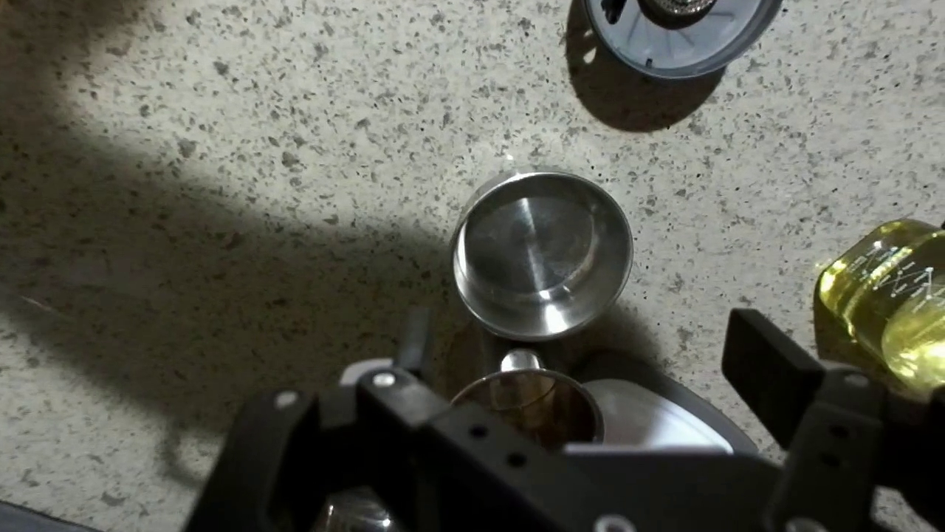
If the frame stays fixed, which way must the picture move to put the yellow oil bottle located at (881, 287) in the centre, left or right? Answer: left
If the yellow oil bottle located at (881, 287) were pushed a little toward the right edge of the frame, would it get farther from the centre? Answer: yes
